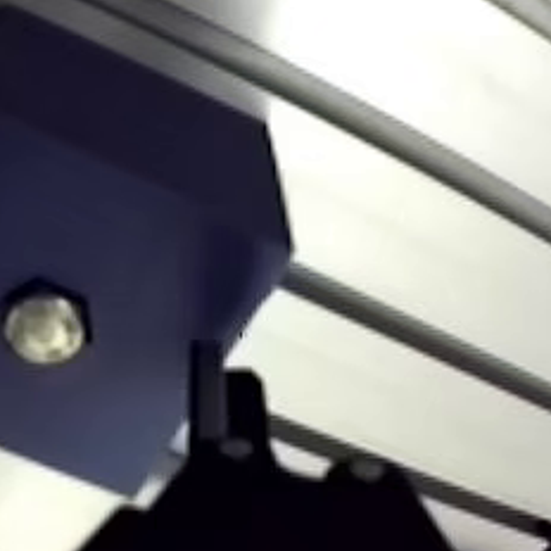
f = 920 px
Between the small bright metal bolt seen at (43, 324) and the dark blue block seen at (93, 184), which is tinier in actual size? the small bright metal bolt
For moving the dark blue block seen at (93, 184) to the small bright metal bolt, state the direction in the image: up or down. down
